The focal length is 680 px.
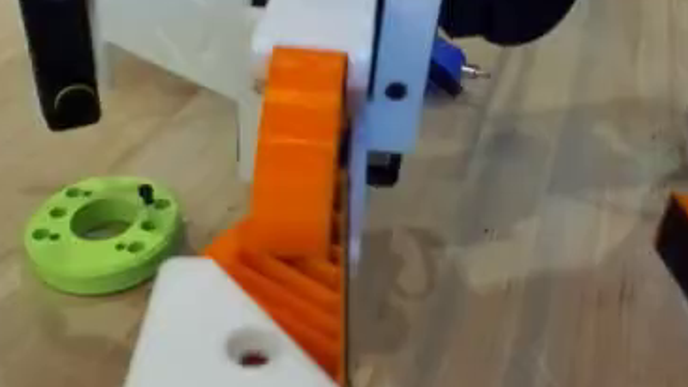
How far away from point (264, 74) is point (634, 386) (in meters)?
0.265

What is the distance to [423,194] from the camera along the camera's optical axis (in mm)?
460

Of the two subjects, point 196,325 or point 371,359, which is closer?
point 196,325

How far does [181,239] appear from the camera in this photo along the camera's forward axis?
1.352ft

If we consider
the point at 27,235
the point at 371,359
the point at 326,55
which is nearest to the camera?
the point at 326,55

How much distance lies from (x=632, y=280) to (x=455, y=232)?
10.6 centimetres

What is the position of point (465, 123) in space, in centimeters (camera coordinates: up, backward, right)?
(5.5, -53.2, 9.4)

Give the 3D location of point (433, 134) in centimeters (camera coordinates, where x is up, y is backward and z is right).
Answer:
(4.5, -51.9, 6.8)

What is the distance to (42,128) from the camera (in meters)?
0.514

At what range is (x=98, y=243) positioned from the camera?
0.387m

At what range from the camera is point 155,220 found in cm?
40.3

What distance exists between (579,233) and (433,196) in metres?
0.096

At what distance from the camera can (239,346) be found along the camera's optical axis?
0.135 metres

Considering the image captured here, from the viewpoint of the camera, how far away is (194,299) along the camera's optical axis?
14.3cm

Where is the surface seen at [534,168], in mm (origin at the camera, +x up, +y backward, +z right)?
(18, -488, 136)

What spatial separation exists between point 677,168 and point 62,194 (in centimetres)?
41.9

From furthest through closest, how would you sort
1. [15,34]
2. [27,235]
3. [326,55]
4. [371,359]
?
1. [15,34]
2. [27,235]
3. [371,359]
4. [326,55]

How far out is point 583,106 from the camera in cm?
55.6

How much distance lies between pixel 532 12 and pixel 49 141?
35.6cm

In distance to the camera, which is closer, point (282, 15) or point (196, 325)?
point (196, 325)

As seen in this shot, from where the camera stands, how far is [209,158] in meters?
0.488

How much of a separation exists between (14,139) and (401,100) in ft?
1.205

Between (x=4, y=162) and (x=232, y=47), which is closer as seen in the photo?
(x=232, y=47)
